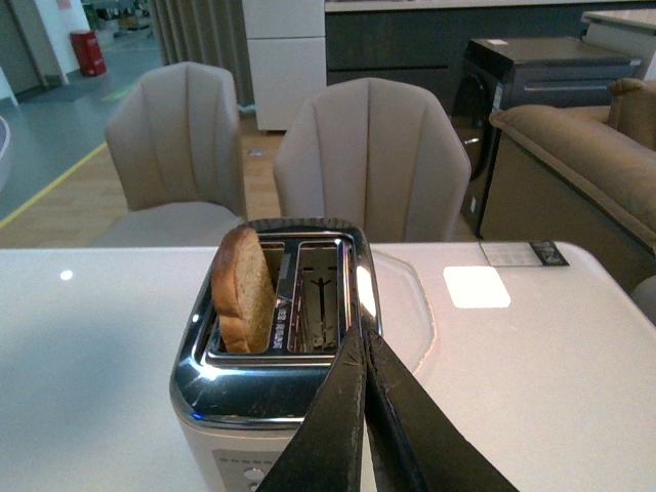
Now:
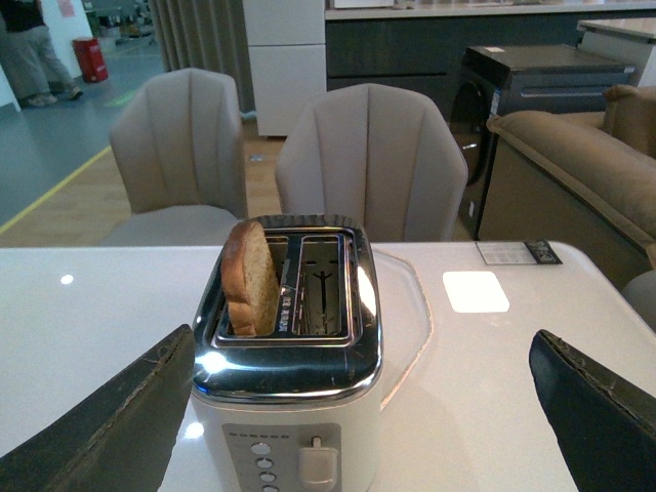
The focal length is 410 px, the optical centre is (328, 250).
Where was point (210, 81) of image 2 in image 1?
[207, 75]
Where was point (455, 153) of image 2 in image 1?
[458, 149]
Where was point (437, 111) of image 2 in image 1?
[439, 105]
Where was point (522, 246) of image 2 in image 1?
[527, 247]
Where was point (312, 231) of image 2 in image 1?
[309, 236]
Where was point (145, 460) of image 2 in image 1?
on the gripper
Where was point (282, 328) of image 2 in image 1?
[276, 344]
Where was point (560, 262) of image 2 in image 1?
[566, 264]
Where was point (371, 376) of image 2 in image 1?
hidden
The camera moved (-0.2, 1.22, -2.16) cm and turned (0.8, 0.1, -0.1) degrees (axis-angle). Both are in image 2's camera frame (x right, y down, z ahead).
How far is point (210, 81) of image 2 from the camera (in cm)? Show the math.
In image 1: (207, 75)
Lens distortion: small
Without the rotation = (207, 75) rotated by (-0.8, -0.1, 0.1) degrees = (207, 81)
Parallax in x = 207 − 210 = -3 px, too small to triangulate
Estimated depth ≈ 132.7 cm
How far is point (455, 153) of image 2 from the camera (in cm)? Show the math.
In image 1: (458, 149)
Lens distortion: small
Without the rotation = (458, 149) rotated by (-0.8, -0.1, 0.1) degrees = (457, 155)
Parallax in x = 457 − 455 = 2 px, too small to triangulate
Estimated depth ≈ 103.6 cm
